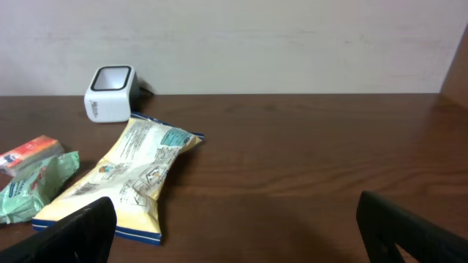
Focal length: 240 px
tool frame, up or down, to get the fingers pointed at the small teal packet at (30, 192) In the tool frame, pointing straight at the small teal packet at (30, 192) requires the gripper to move down.
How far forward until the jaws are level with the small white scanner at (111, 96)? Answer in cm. 37.2 centimetres in the pointing direction.
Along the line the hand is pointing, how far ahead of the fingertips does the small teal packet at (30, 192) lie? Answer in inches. I'd say 5.7 inches.
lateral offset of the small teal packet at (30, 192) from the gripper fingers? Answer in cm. Estimate: 23.6 centimetres to the left.
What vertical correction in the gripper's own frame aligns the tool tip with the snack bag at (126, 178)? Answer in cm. The TCP, moving up or down in the tool frame to center on the snack bag at (126, 178), needs to go 10.1 centimetres down.
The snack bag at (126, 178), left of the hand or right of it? Looks like left.
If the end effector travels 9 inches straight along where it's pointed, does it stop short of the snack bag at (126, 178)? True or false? False
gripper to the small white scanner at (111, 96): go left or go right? Left, I think.
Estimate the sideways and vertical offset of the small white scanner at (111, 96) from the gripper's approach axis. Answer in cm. You'd move 23.7 centimetres to the left and 5.8 centimetres down.
